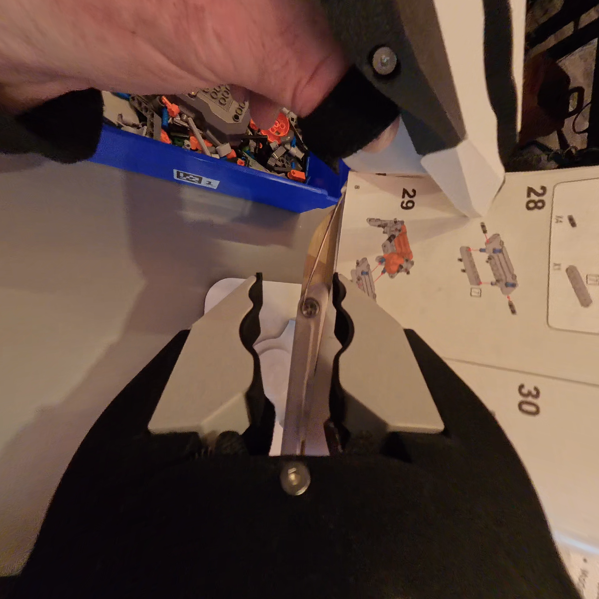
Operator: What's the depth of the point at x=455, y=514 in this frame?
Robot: 1.8 inches
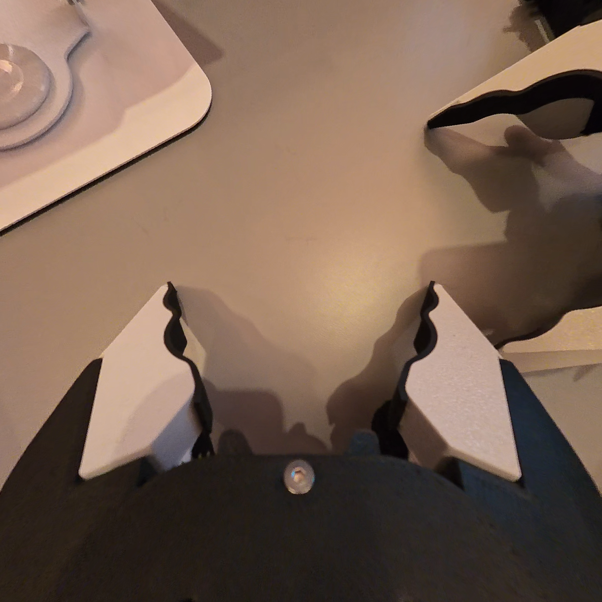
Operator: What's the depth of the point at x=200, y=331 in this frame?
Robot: 5.5 inches
